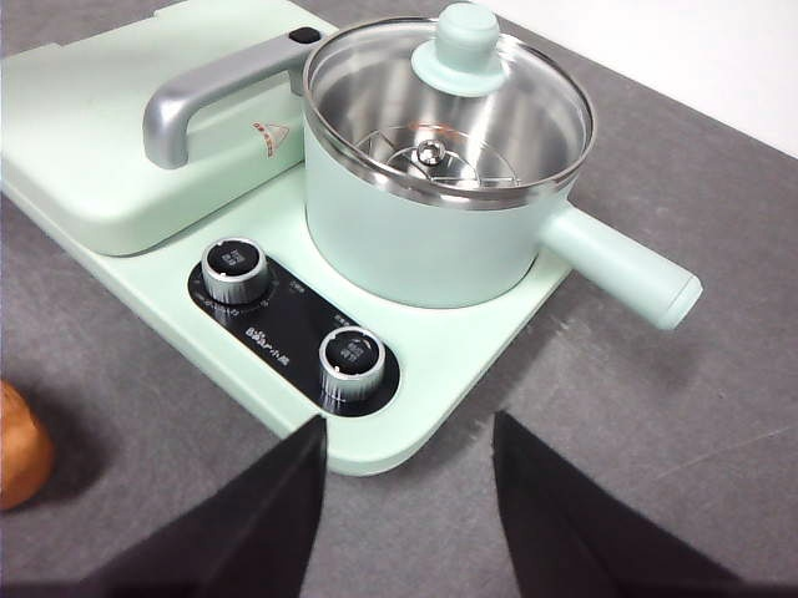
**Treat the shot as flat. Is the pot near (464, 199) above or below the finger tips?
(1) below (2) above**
2

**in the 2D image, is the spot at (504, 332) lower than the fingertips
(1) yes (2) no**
2

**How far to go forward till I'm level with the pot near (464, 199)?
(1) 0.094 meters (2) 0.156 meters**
2

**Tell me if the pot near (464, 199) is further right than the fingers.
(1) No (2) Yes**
2

